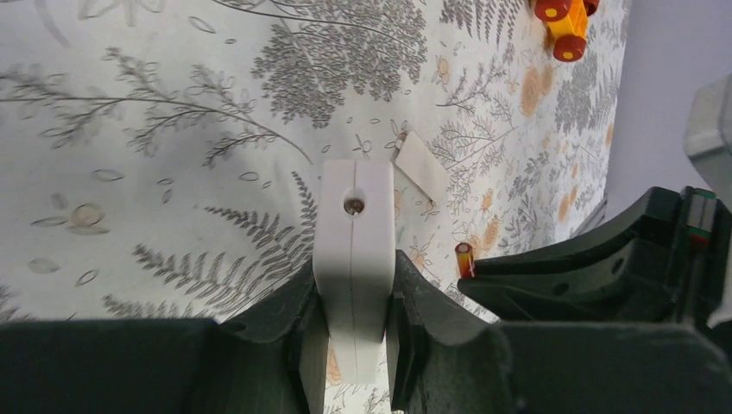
<question>Camera distance of the spot at (416,306)?
a: 0.143 m
b: 0.089 m</question>
<answer>b</answer>
<question>Estimate how far from the lens the spot at (475,111) is.
a: 0.555 m
b: 2.087 m
c: 1.076 m
d: 0.286 m</question>
<answer>d</answer>
<question>am i right that the spot at (295,169) is further from camera than the spot at (710,35)
a: No
b: Yes</question>
<answer>a</answer>
<question>Depth reading at the spot at (294,200)?
a: 0.179 m
b: 0.279 m</question>
<answer>a</answer>
<question>How far away does the spot at (224,208) sit from the point where this was shot?
a: 0.103 m
b: 0.342 m
c: 0.154 m
d: 0.229 m</question>
<answer>c</answer>
<question>What is the depth value of the spot at (234,280)?
a: 0.251 m
b: 0.164 m
c: 0.384 m
d: 0.587 m</question>
<answer>b</answer>
<question>Please determine how far apart the spot at (224,208) and the spot at (295,169) are.
a: 0.013 m
b: 0.038 m
c: 0.022 m
d: 0.007 m</question>
<answer>b</answer>
